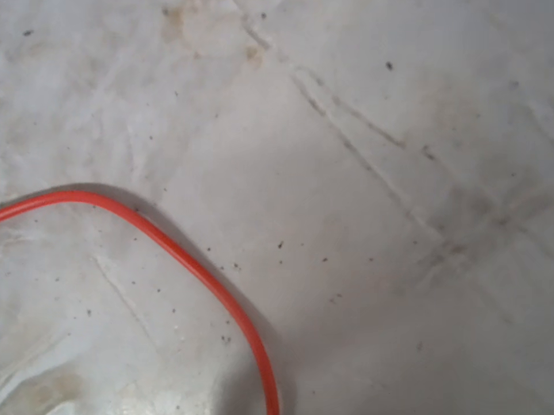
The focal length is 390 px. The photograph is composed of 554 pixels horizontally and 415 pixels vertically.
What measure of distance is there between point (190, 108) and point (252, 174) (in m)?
0.023

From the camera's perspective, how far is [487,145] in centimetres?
9.1

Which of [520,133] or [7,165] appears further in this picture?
[7,165]

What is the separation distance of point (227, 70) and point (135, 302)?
2.49 inches

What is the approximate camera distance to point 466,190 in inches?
3.62

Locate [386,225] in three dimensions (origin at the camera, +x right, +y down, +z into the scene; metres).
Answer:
(0.026, 0.004, 0.094)

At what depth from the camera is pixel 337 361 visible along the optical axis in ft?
0.314

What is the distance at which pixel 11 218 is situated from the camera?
0.367 feet

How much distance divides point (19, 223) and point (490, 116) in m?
0.128

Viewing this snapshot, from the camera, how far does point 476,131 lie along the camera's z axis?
9.2 cm

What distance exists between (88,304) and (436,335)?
9.3 centimetres

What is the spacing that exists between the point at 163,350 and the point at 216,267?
0.089ft

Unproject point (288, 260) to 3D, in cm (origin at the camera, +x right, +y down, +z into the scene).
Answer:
(0.3, 1.3, 9.8)

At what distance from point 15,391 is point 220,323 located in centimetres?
7.0

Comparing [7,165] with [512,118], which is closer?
[512,118]

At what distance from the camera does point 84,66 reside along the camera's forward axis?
0.109m

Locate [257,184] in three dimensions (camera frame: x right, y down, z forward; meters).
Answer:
(-0.005, -0.005, 0.100)

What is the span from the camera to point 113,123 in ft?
0.351

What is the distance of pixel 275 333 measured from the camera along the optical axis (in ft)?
0.322

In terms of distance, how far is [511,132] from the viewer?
3.57 inches
